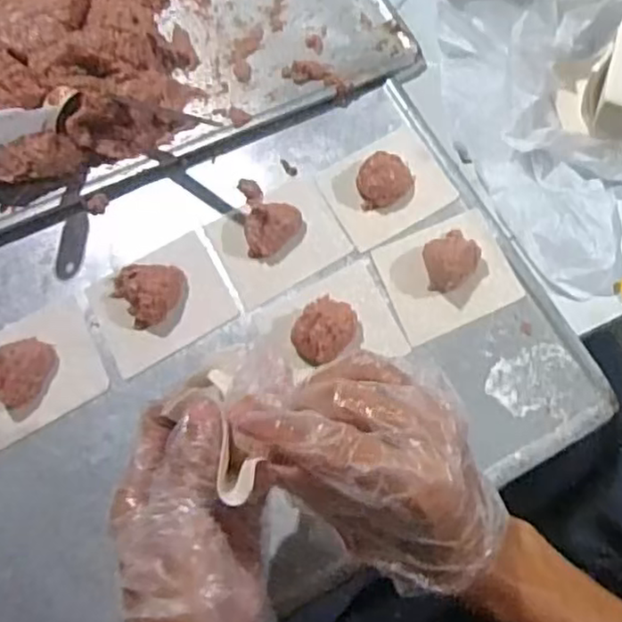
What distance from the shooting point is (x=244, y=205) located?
489mm

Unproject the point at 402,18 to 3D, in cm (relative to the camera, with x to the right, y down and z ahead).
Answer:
(7.8, -25.0, 52.7)

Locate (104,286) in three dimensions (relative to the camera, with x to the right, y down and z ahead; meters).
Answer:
(-0.141, -0.023, 0.477)

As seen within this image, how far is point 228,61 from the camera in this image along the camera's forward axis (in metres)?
0.523

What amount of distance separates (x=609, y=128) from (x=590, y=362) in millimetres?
160

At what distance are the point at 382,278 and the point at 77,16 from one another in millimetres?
311

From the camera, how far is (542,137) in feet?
1.509

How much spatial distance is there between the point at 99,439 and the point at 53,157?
199 mm

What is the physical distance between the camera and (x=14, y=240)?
48.9 cm

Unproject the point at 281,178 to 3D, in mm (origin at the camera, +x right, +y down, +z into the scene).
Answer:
(-21, -103, 492)

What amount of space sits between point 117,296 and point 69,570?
0.165 meters

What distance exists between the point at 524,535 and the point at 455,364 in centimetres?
13.3

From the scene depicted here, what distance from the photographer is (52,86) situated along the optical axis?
47.3 cm

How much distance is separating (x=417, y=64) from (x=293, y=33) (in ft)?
0.351

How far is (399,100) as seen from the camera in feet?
1.655

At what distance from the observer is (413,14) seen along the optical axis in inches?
20.89

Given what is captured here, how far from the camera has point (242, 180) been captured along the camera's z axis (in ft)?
1.615

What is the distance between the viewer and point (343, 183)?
48.9 cm

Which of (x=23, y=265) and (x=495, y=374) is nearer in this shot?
(x=495, y=374)
